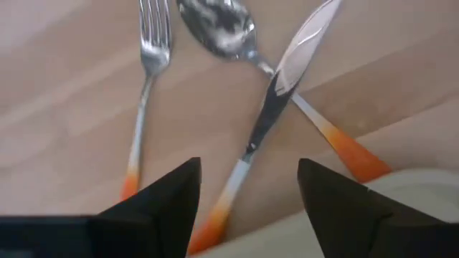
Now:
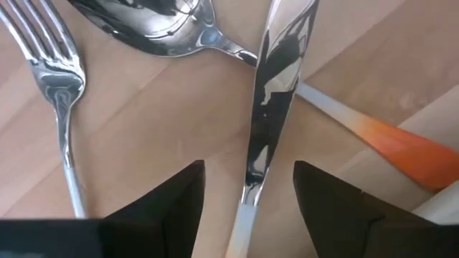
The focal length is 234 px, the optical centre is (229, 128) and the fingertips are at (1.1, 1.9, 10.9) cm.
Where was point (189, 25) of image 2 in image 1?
[240, 44]
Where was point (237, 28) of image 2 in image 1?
[268, 51]
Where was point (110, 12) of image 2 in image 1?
[200, 25]
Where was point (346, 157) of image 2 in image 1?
[316, 152]
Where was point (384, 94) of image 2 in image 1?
[349, 115]
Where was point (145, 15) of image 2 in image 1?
[219, 32]
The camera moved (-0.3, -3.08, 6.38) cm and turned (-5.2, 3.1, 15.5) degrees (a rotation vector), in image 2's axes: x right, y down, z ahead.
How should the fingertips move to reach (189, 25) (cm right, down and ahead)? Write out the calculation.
In image 1: (240, 44)
Lens distortion: small, but the parallax is too slight for a reliable depth
Depth by eye ≈ 9.9 cm
Right of the camera = (x - centre x) · depth / focal length = (189 - 229) · 9.9 / 234 = -1.7 cm
Down from the camera = (y - centre y) · depth / focal length = (25 - 128) · 9.9 / 234 = -4.4 cm
From the fingertips = (right, down, depth) - fingertips = (-1.7, -4.4, 9.9) - (1.1, 1.9, 10.9) = (-2.8, -6.3, -1.0) cm
Between the fingers? no
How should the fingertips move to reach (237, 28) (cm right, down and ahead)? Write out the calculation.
In image 1: (268, 51)
Lens distortion: small
Corrected for the turn = (268, 51) rotated by (5.2, -3.1, -15.5) degrees = (231, 21)
Disparity in y = 21 - 28 = -7 px, too small to triangulate
Depth by eye ≈ 10.6 cm
Right of the camera = (x - centre x) · depth / focal length = (237 - 229) · 10.6 / 234 = 0.4 cm
Down from the camera = (y - centre y) · depth / focal length = (28 - 128) · 10.6 / 234 = -4.5 cm
From the fingertips = (right, down, depth) - fingertips = (0.4, -4.5, 10.6) - (1.1, 1.9, 10.9) = (-0.7, -6.4, -0.3) cm
Between the fingers? no
